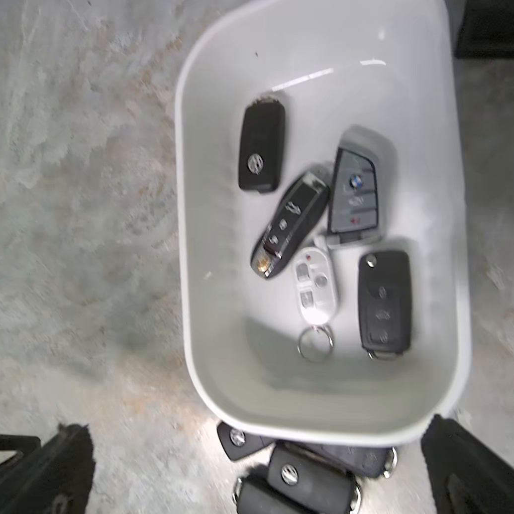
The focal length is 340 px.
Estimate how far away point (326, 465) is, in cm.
23.0
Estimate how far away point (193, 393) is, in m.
0.29
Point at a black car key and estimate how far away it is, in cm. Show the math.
Location: (384, 266)
Endpoints: (359, 304), (411, 304)
Size in pixels = 411 - 359 = 52 px
Physical size ~ 3.2 cm
Distance from the camera = focal length * physical size / size in pixels = 340 * 3.2 / 52 = 20.9 cm
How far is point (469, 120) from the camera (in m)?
0.22
